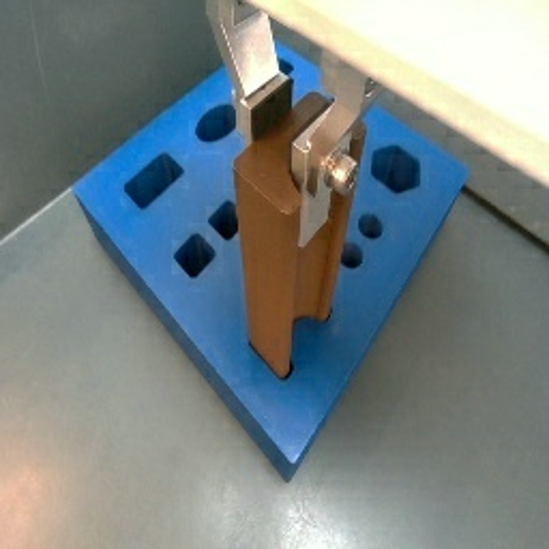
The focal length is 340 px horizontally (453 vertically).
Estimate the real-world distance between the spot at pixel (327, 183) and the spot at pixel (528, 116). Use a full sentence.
The segment joining the spot at pixel (327, 183) and the spot at pixel (528, 116) has a length of 0.061 m.
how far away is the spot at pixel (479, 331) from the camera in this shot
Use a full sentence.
The estimated depth of the spot at pixel (479, 331) from the camera is 0.266 m.
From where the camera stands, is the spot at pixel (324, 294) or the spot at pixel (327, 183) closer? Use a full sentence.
Comparing the spot at pixel (324, 294) and the spot at pixel (327, 183), the smaller distance from the camera belongs to the spot at pixel (327, 183).
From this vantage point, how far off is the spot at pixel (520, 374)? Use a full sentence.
From where the picture was taken, the spot at pixel (520, 374) is about 0.251 m away.
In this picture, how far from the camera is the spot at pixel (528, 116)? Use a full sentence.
The estimated depth of the spot at pixel (528, 116) from the camera is 0.061 m.
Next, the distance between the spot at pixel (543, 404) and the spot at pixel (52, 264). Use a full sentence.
The spot at pixel (543, 404) and the spot at pixel (52, 264) sit about 0.400 m from each other.
